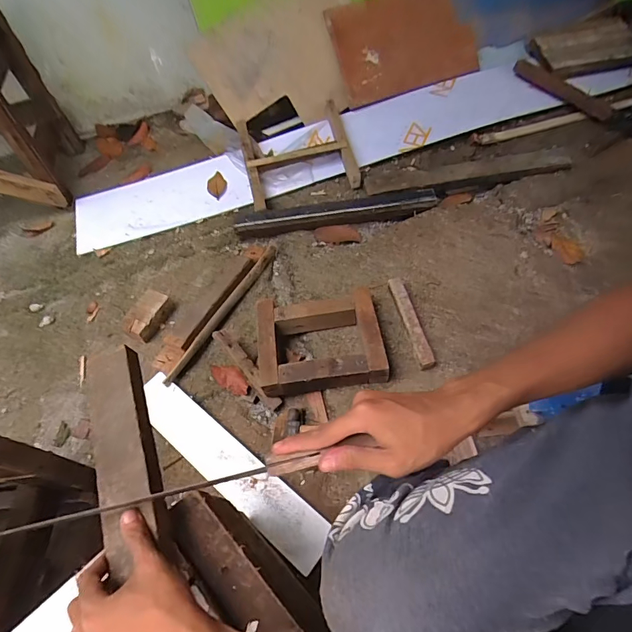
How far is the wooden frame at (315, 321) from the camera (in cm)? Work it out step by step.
Opposite edges: (256, 347), (386, 347)
Real size ≈ 28.0 cm
Size in pixels = 386 - 256 = 130 px
Focal length ≈ 390 px
Depth = focal length · real size / size in pixels = 390 · 28.0 / 130 = 84.0 cm
